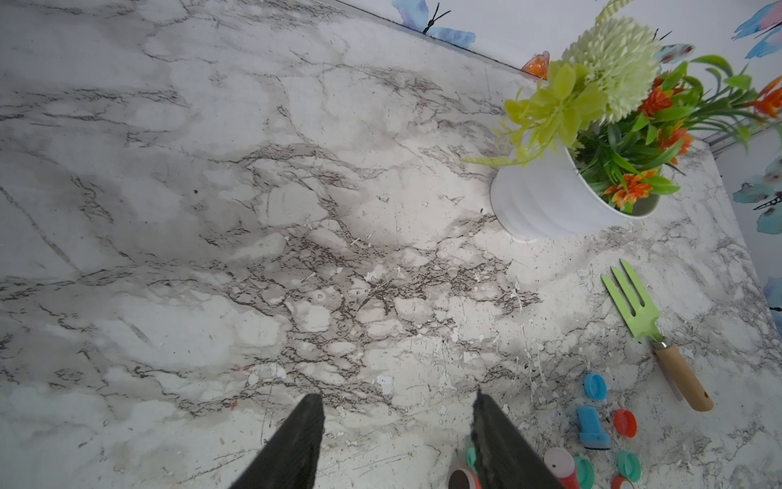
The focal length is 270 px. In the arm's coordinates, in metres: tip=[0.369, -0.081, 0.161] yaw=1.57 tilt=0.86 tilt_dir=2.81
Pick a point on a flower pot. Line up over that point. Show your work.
Flower pot: pixel (544, 201)
Spot straight below the gripper: (331, 373)
Error right in the image ≈ 0.173 m
Error up in the image ≈ 0.139 m
Image right, in the arm's axes = (cos(yaw), sin(yaw)) = (cos(1.57), sin(1.57)) = (0.001, 1.000)
Image up, in the arm's axes = (-sin(yaw), cos(yaw)) = (-1.000, 0.001)
Move = error right · image right + error up · image up = 0.173 · (0.001, 1.000) + 0.139 · (-1.000, 0.001) = (-0.139, 0.173) m
Goal = tip + move = (0.369, -0.081) + (-0.139, 0.173) = (0.230, 0.092) m
Distance to move = √((-0.139)² + 0.173²) = 0.222 m
Lined up before moving (within 0.02 m)? 0.222 ≥ 0.02, so no
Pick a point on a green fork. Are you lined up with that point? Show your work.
Green fork: pixel (633, 302)
Spot straight below the gripper: (331, 373)
Error right in the image ≈ 0.399 m
Error up in the image ≈ 0.072 m
Image right, in the arm's axes = (cos(yaw), sin(yaw)) = (cos(1.57), sin(1.57)) = (0.001, 1.000)
Image up, in the arm's axes = (-sin(yaw), cos(yaw)) = (-1.000, 0.001)
Move = error right · image right + error up · image up = 0.399 · (0.001, 1.000) + 0.072 · (-1.000, 0.001) = (-0.072, 0.399) m
Goal = tip + move = (0.369, -0.081) + (-0.072, 0.399) = (0.297, 0.318) m
Distance to move = √((-0.072)² + 0.399²) = 0.405 m
Lined up (within 0.02 m)? 0.405 ≥ 0.02, so no
